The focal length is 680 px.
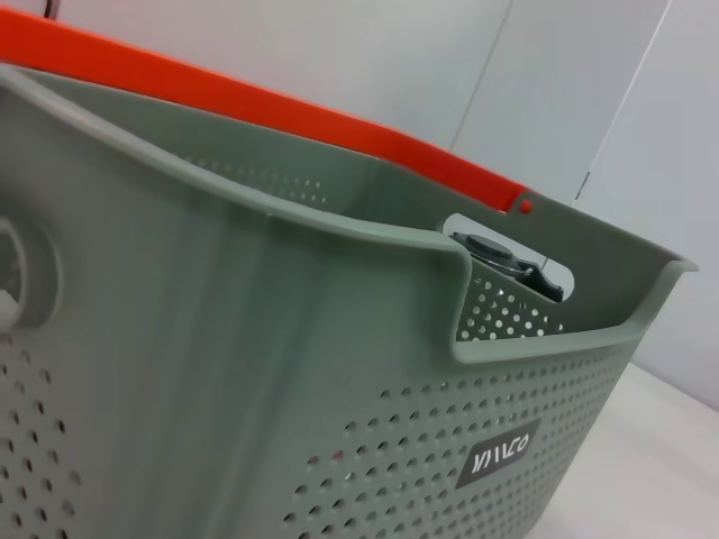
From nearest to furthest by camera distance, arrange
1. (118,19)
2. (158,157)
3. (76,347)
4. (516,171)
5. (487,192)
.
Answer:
(158,157), (76,347), (118,19), (487,192), (516,171)

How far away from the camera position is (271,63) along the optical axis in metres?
0.459

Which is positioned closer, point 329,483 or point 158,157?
point 158,157

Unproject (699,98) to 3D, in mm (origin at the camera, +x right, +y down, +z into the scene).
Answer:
(431, -218, 859)

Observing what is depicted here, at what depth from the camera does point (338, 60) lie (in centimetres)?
50.2

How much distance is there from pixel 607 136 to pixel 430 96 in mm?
434

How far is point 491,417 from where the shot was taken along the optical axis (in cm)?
26.2

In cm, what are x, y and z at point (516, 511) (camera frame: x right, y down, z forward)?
(8.3, 12.2, 35.2)

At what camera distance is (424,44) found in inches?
22.12

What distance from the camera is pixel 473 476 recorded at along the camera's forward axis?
0.909 feet

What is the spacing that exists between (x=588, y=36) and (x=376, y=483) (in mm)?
675

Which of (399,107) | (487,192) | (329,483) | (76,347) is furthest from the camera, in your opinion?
(399,107)

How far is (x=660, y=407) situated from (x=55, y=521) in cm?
72.7

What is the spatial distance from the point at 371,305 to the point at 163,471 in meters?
0.067

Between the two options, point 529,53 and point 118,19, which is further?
point 529,53

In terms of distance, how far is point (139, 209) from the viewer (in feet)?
0.517

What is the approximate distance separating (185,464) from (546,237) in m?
0.343

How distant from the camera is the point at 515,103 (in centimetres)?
71.0

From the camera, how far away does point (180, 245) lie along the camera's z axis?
155 millimetres

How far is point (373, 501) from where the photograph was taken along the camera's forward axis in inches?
9.03

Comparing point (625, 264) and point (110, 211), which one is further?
point (625, 264)

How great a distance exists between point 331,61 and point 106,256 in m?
0.366

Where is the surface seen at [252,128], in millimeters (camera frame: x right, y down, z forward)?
(-63, -92, 433)
